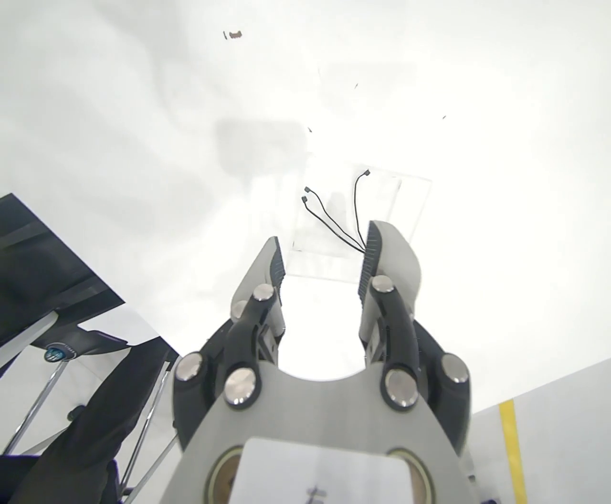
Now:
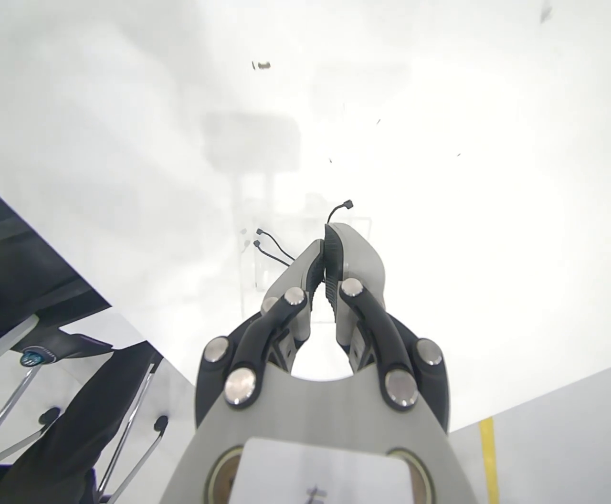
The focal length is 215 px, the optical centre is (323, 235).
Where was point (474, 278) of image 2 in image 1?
[474, 253]
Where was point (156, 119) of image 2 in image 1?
[139, 97]
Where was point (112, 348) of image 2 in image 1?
[128, 344]
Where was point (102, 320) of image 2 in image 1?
[118, 316]
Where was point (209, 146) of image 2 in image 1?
[192, 122]
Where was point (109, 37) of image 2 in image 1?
[92, 20]
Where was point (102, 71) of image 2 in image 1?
[87, 54]
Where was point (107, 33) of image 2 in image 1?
[90, 17]
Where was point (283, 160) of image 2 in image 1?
[265, 134]
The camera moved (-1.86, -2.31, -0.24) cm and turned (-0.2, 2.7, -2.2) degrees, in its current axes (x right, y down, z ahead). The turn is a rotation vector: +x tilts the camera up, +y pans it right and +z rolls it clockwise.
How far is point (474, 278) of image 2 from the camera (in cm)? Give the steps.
In image 1: (474, 253)
Lens distortion: small
Corrected for the turn = (474, 253) rotated by (0.2, -2.7, 2.2) degrees = (459, 257)
Parallax in y = 257 − 278 = -21 px
Pixels from centre = 257 − 235 = 22 px
Depth = (focal length × move down − pixels from centre × move ahead) ÷ parallax = (215 × (-2.31) − 22 × (-0.24)) ÷ (-21) = (-496.65 − (-5.28)) ÷ (-21) = -491.37 ÷ (-21) = 23.4 cm
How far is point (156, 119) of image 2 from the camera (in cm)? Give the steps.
In image 1: (139, 97)
Lens distortion: small
Corrected for the turn = (139, 97) rotated by (0.2, -2.7, 2.2) degrees = (126, 83)
Parallax in y = 83 − 119 = -36 px
Pixels from centre = 83 − 235 = -152 px
Depth = (focal length × move down − pixels from centre × move ahead) ÷ parallax = (215 × (-2.31) − (-152) × (-0.24)) ÷ (-36) = (-496.65 − 36.48) ÷ (-36) = -533.13 ÷ (-36) = 14.8 cm
